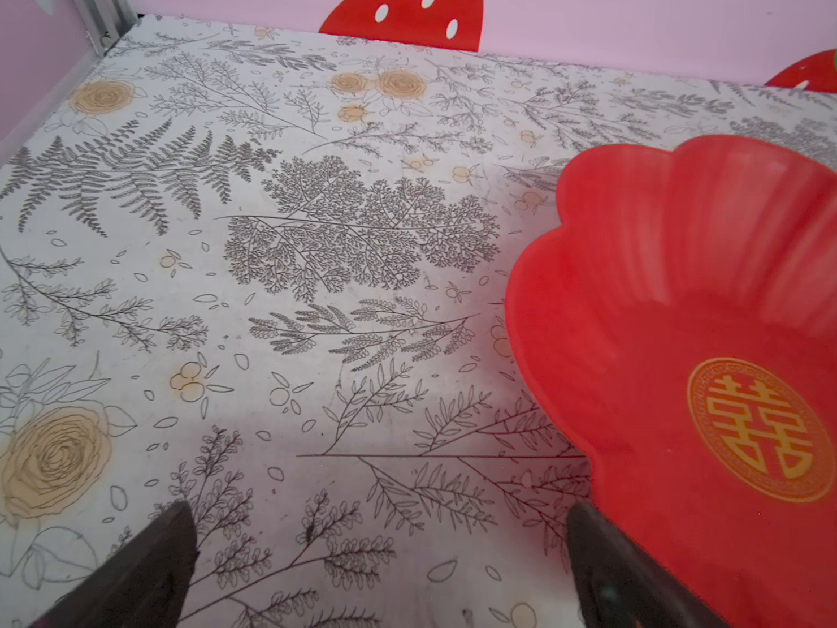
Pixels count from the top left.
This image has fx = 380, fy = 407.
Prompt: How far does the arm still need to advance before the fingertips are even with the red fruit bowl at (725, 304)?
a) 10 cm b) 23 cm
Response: a) 10 cm

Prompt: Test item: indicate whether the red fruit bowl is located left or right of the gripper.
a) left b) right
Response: b) right

